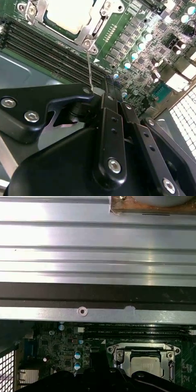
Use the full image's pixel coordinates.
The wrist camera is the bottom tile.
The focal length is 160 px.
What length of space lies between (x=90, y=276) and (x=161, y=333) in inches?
5.28

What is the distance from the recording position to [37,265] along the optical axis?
0.840ft

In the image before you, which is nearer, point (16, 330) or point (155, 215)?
point (16, 330)

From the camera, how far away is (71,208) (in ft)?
0.837

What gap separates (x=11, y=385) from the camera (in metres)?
0.177

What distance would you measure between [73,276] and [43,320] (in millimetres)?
187

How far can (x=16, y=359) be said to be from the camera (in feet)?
0.608

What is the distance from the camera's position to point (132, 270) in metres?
0.265

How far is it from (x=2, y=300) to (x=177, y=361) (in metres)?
0.238

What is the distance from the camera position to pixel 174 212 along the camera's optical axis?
26.1 centimetres

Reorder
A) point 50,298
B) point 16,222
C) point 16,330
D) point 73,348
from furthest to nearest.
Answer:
1. point 16,222
2. point 73,348
3. point 16,330
4. point 50,298

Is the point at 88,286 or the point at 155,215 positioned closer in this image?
the point at 88,286

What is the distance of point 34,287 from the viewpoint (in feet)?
0.249

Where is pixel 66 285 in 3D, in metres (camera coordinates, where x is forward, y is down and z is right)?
(0.077, -0.004, -0.015)

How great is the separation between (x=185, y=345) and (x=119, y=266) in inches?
5.88

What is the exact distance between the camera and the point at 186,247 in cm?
26.6

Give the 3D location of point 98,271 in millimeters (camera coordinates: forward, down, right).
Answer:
(262, -36, 1)
